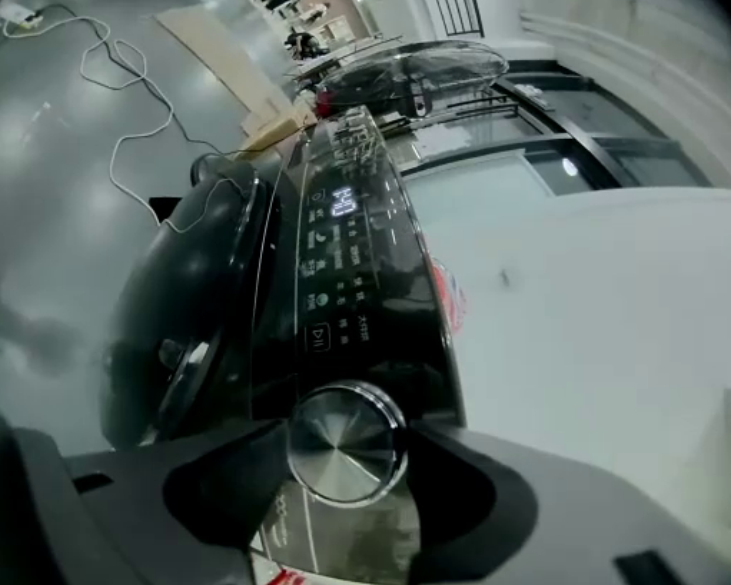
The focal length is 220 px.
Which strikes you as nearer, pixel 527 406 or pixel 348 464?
pixel 348 464

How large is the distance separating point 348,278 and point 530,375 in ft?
2.827

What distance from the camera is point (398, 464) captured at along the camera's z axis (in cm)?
7.5

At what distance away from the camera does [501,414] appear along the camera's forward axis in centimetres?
63.7

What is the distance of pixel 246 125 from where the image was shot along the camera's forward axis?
1215mm

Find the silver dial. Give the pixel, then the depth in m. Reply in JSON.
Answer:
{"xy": [342, 444], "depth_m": 0.080}

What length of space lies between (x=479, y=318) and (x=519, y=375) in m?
0.263

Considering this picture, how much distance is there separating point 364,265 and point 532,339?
34.53 inches

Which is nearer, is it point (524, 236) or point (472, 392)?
point (472, 392)

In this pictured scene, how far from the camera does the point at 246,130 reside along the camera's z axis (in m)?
1.237

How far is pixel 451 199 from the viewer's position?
1.524m

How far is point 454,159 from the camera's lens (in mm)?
1635

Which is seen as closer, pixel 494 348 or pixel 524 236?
pixel 494 348

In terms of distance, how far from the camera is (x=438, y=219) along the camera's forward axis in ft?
4.858

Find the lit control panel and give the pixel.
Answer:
(339, 258)

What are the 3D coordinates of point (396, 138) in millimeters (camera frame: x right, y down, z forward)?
(356, -1624, 2056)

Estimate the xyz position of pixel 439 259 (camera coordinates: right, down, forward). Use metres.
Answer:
(0.344, -0.154, 0.987)

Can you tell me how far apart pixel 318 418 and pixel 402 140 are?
2561mm

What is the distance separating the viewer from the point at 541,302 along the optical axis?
0.750m
